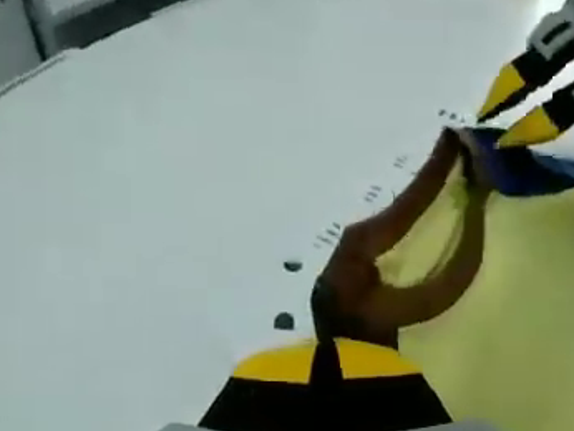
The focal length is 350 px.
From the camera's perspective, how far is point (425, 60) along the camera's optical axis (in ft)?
1.194

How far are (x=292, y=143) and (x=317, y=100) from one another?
0.068 meters

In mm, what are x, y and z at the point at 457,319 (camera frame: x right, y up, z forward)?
(83, -54, 156)

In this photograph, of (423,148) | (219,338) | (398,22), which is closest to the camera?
(219,338)

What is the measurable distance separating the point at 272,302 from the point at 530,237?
15.9 centimetres

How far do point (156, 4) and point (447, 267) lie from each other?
207.6 cm

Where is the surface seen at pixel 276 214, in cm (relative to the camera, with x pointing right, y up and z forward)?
(-0.7, 0.0, 22.2)

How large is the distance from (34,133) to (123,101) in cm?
12.2

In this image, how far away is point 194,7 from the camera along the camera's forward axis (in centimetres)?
60.0

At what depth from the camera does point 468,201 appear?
0.205m

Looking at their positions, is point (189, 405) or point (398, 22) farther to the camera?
point (398, 22)

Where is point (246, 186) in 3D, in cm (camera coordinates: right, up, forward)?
(-2.8, 2.0, 24.1)

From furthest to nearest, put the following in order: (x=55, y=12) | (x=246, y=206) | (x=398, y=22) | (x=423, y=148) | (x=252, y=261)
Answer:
1. (x=55, y=12)
2. (x=398, y=22)
3. (x=423, y=148)
4. (x=246, y=206)
5. (x=252, y=261)

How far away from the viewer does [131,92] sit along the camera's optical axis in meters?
0.358

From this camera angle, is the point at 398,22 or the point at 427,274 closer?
the point at 427,274

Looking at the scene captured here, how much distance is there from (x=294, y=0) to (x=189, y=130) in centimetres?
43.6

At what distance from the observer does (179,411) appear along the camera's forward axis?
0.143 metres

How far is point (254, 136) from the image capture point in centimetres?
27.8

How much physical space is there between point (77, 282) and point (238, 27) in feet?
1.440

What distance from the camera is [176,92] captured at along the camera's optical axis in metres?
0.346

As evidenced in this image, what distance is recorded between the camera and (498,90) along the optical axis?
0.200 metres

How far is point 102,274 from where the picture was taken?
0.198m

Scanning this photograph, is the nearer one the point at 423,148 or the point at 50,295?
the point at 50,295
